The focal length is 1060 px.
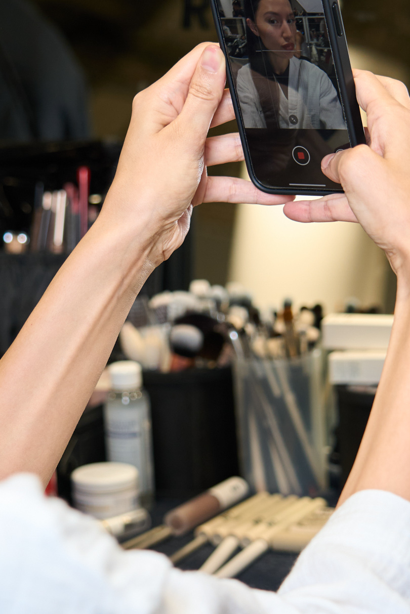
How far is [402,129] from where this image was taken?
588mm

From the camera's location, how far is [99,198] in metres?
1.22

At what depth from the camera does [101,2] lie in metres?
1.31

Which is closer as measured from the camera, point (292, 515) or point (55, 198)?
point (292, 515)

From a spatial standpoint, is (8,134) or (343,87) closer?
(343,87)

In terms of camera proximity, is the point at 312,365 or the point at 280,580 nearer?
the point at 280,580

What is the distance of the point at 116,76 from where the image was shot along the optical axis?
1339 millimetres

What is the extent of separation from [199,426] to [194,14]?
1.67 ft

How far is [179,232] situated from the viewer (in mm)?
712

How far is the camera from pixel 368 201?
56 cm

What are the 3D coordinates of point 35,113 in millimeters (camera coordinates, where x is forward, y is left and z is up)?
(1380, 220, 251)

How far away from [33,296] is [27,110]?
1.00 ft

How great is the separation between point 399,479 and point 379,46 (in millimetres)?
808

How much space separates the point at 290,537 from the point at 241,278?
383mm

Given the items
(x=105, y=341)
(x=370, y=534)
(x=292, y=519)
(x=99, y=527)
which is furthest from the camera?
(x=292, y=519)

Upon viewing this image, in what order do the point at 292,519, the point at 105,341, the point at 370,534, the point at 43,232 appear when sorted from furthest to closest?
the point at 43,232
the point at 292,519
the point at 105,341
the point at 370,534

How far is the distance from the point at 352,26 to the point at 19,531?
0.97m

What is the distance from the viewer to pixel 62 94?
1376mm

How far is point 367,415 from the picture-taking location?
0.98 m

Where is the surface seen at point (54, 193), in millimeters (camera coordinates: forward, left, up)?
(1226, 174, 130)

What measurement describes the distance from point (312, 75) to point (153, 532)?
473 millimetres

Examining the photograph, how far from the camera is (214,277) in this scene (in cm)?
124

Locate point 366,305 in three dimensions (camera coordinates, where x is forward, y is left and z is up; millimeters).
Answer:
(1164, -173, 1)
